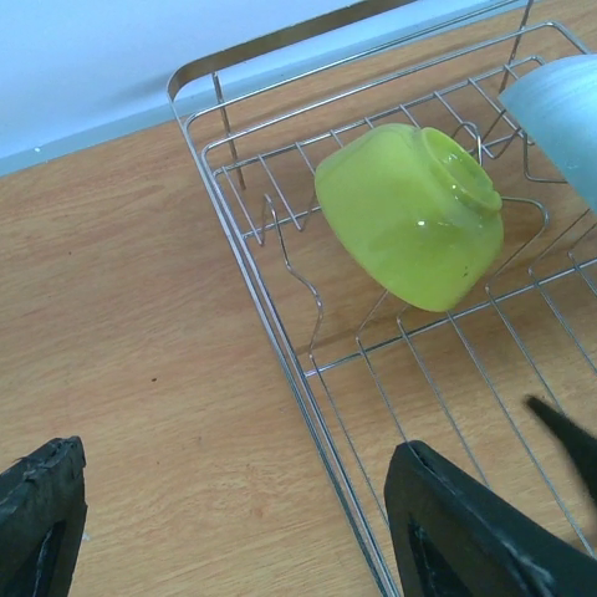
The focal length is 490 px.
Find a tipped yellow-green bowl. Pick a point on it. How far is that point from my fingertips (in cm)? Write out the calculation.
Where the fingertips would meet: pixel (235, 467), depth ≈ 9.5 cm
Tipped yellow-green bowl: pixel (411, 210), depth ≈ 23.3 cm
Forward = object depth − fingertip depth = 23.3 − 9.5 = 13.8 cm
Right of the fingertips ≈ 8.5 cm
Down from the fingertips ≈ -7.4 cm
Straight-line distance = √(forward² + right² + down²) = √(13.8² + 8.5² + (-7.4)²) = 17.8 cm
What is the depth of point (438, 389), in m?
0.31
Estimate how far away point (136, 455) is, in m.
0.32
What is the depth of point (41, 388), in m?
0.34
